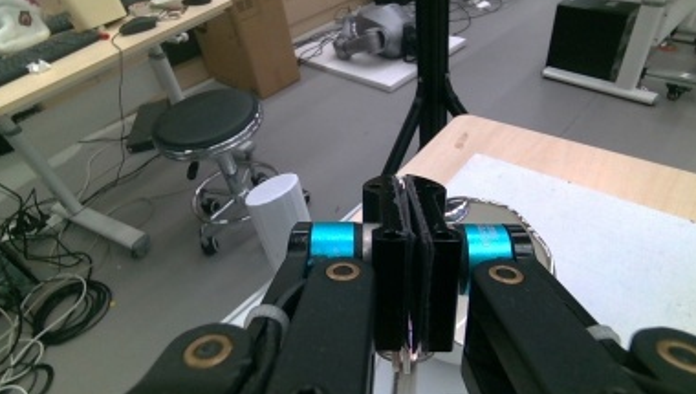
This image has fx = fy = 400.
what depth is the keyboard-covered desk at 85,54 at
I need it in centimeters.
112.7 centimeters

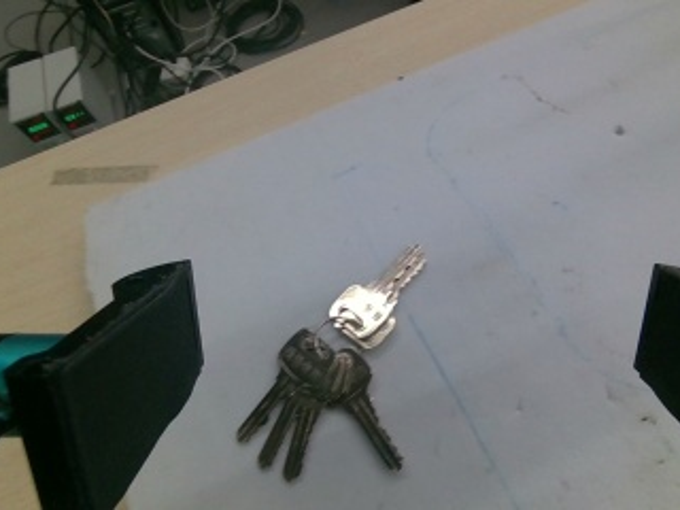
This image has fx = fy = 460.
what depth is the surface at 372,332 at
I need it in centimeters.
20.0 centimeters

